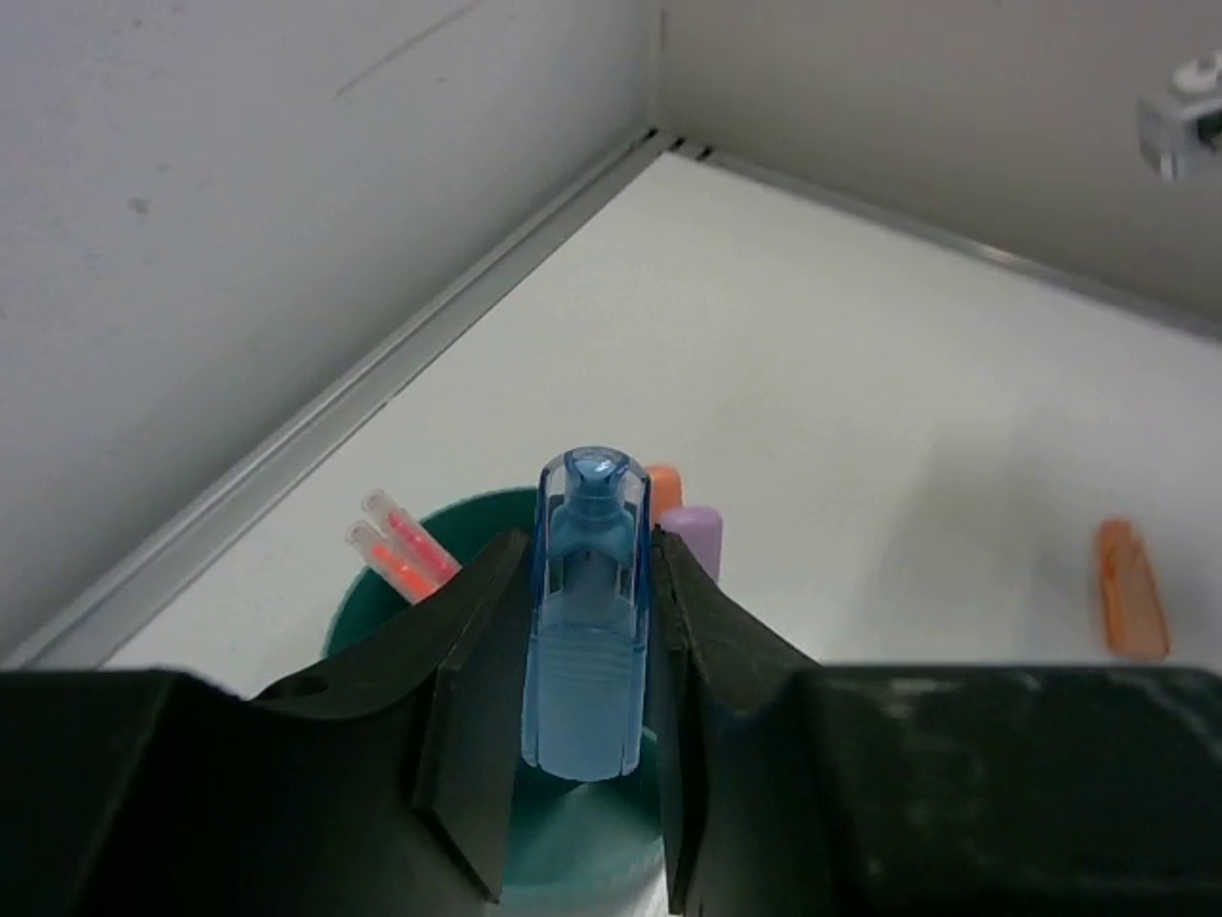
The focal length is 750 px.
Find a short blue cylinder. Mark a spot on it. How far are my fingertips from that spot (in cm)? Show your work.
Where the fingertips would meet: at (584, 552), depth: about 14.9 cm
Short blue cylinder: at (585, 650), depth: about 13.5 cm
Ahead = object depth - fingertip depth = 13.5 - 14.9 = -1.4 cm
Right of the fingertips: about 0.1 cm
Down from the fingertips: about 1.6 cm
Distance = sqrt(ahead^2 + right^2 + down^2) = sqrt((-1.4)^2 + 0.1^2 + 1.6^2) = 2.1 cm
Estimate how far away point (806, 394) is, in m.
0.483
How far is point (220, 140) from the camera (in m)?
0.372
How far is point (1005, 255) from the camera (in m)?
0.595
